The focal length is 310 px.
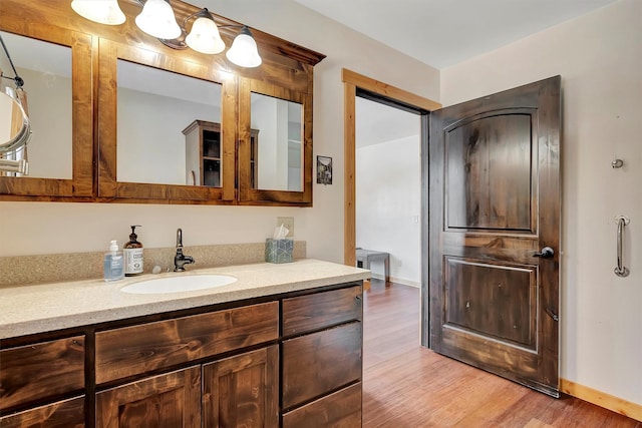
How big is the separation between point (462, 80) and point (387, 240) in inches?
128

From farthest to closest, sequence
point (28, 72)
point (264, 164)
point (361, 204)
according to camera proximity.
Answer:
point (361, 204)
point (264, 164)
point (28, 72)

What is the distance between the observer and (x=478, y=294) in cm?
236

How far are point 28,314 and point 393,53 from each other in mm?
2517

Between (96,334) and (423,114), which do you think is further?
(423,114)

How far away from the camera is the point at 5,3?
1106 millimetres

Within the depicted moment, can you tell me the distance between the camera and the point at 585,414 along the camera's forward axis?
1851mm

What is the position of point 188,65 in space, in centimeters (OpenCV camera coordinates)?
(-62, -70, 147)

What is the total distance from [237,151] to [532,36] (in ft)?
7.23

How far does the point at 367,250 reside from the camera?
5715 mm

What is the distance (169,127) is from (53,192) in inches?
20.7

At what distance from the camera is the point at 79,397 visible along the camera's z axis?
87 centimetres

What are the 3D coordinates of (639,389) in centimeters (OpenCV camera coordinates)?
(182, 100, 179)

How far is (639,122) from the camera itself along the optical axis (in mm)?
1777

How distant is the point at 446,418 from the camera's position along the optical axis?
5.90 ft

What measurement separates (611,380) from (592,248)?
2.60 ft

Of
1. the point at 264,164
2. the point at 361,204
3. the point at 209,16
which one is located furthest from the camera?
the point at 361,204

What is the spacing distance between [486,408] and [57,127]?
2.60 meters

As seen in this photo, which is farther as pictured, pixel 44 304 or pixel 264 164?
pixel 264 164

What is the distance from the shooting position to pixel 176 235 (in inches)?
59.3

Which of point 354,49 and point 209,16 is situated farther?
point 354,49

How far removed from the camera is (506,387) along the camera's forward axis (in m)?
2.13

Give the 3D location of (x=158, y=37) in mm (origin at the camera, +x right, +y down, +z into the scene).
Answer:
(-691, -753, 1339)
